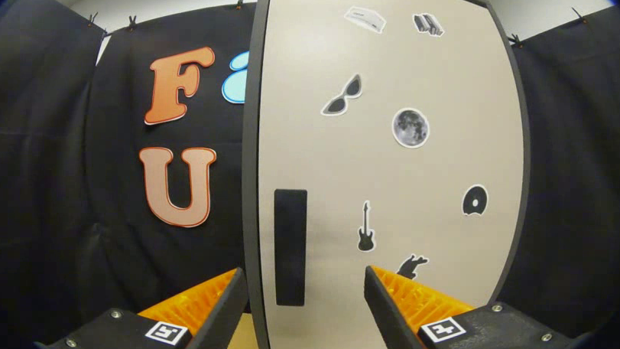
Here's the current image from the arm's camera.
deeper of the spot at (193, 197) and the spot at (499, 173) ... The spot at (193, 197).
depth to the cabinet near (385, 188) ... 0.252 m.
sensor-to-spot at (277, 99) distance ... 0.244 m.
